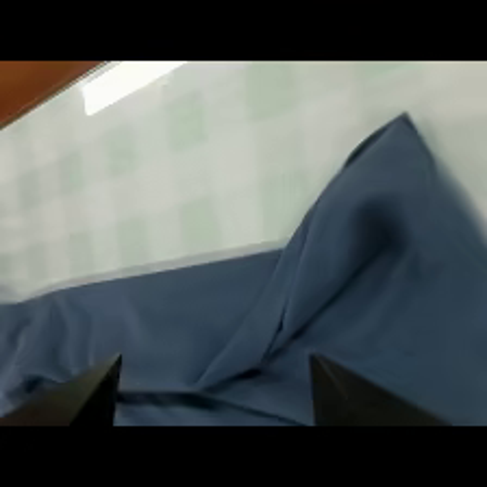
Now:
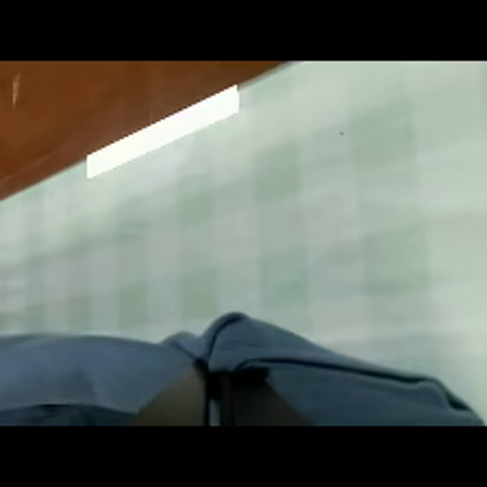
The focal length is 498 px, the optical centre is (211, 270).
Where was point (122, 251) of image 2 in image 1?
[118, 183]
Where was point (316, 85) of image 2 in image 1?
out of view
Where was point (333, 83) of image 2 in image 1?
out of view
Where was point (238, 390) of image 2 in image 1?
on the gripper
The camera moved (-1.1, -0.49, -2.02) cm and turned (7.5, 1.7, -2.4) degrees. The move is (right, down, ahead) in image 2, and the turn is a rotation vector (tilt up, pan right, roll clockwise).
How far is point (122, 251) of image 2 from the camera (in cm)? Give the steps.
In image 1: (118, 183)
Lens distortion: small
Without the rotation = (118, 183) rotated by (-7.5, -1.7, 2.4) degrees = (106, 245)
Parallax in x = 106 − 122 = -16 px
Pixels from centre = 106 − 211 = -105 px
Depth = (focal length × move right − pixels from centre × move ahead) / parallax = (498 × (-1.1) − (-105) × (-2.02)) / (-16) = (-547.8 − 212.1) / (-16) = -759.9 / (-16) = 47.5 cm
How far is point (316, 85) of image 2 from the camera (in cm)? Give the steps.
In image 1: out of view, so can't triangulate
Estimated depth ≈ 35.3 cm
